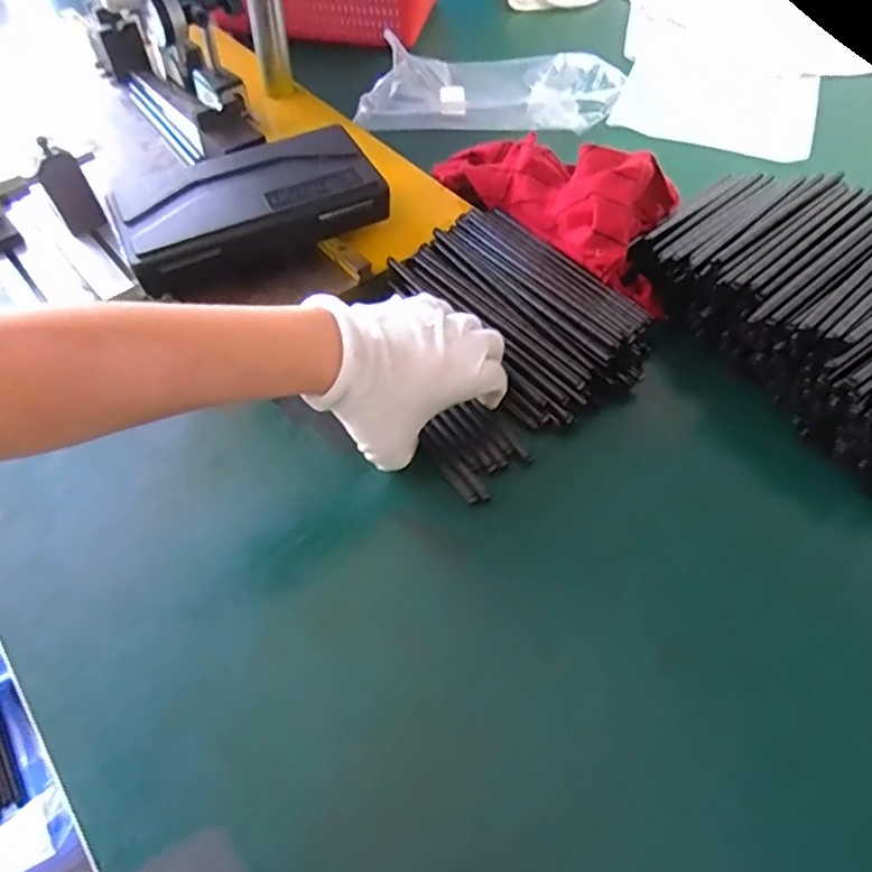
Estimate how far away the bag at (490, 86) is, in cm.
66.3
